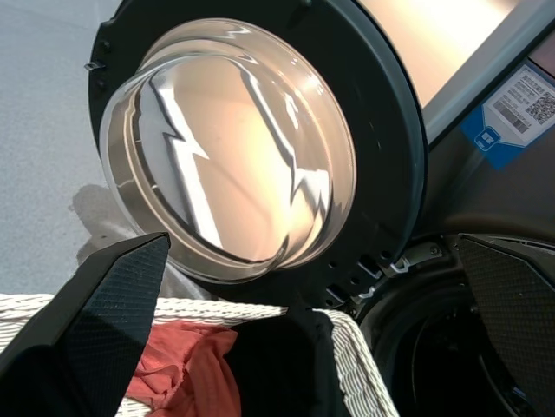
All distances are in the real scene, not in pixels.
**Question:** how far pixel (96, 368) from pixel (16, 259)
Round it.
**Answer:** 59 cm

**Question:** which one is more distant pixel (16, 259) or pixel (375, 398)
**Answer:** Pixel (16, 259)

**Question:** From the camera, how far is pixel (506, 268)? Round it.
**Answer:** 9 cm

**Question:** what's the real distance pixel (506, 268) to pixel (385, 211)
Round it.
**Answer:** 24 cm

